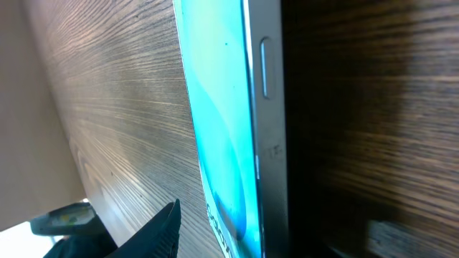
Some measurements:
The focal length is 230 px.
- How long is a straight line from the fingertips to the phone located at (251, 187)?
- 0.037 m.
